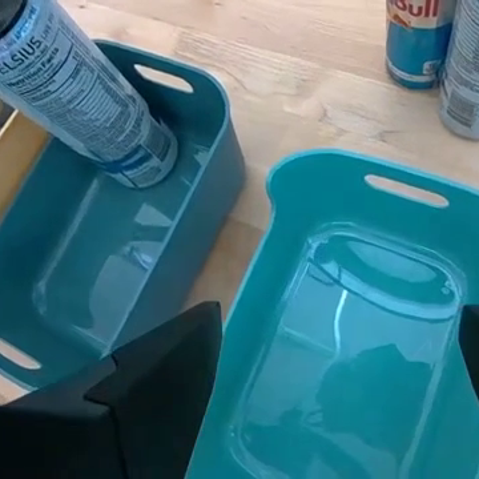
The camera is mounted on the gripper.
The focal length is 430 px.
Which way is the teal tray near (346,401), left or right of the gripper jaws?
right
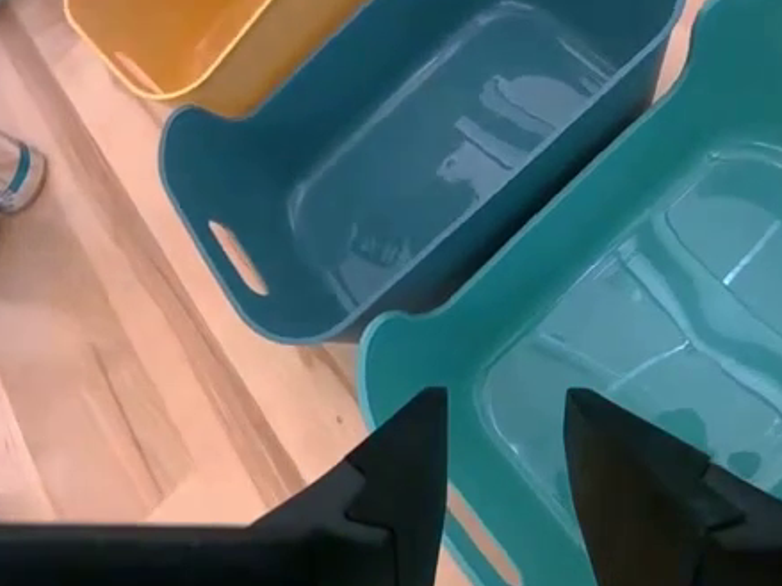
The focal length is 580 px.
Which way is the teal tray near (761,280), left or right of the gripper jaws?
right
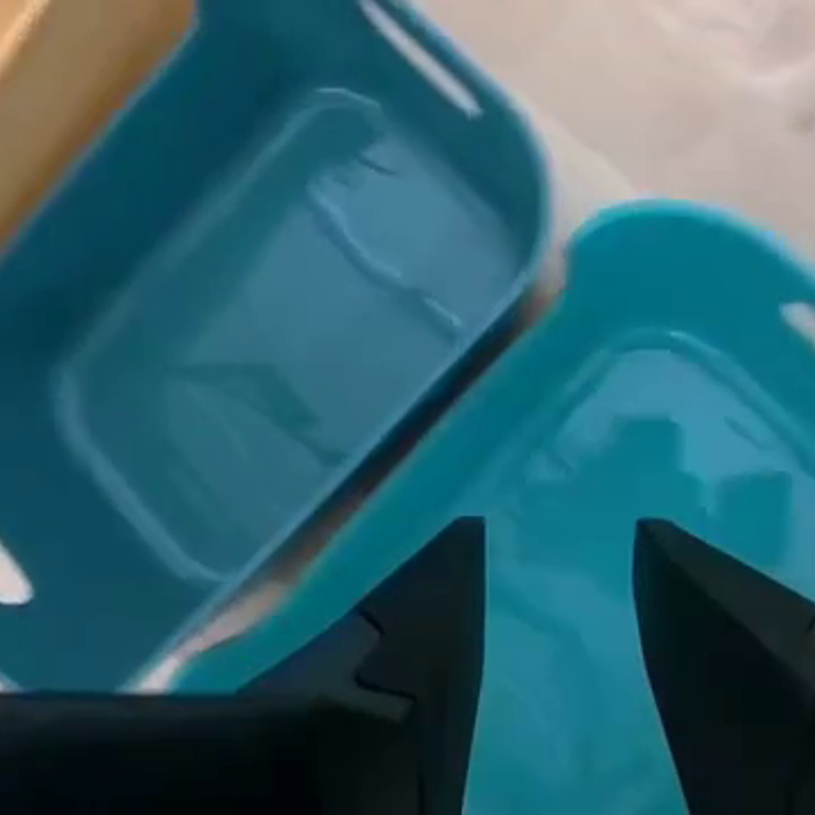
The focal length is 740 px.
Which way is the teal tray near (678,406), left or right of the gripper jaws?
right
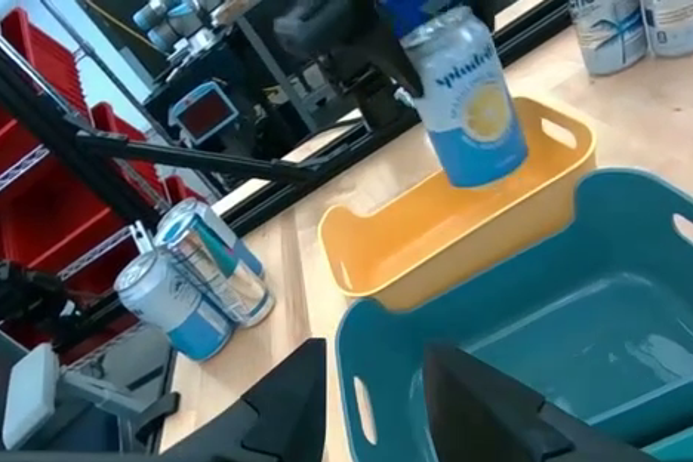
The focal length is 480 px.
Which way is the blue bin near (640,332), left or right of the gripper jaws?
right
